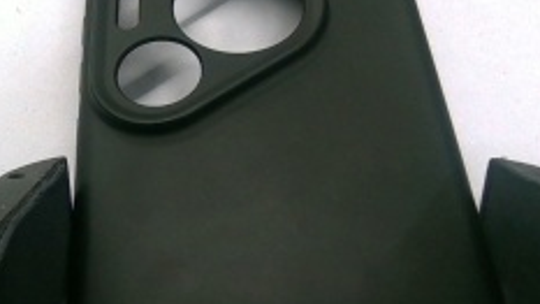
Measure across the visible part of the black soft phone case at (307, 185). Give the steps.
Physical size ≈ 6.8 cm
Edge pixels: (77, 185), (466, 185)
Size in pixels = 466 − 77 = 389 px
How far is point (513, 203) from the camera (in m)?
0.080
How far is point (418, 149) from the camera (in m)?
0.088
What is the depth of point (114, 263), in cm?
8.3
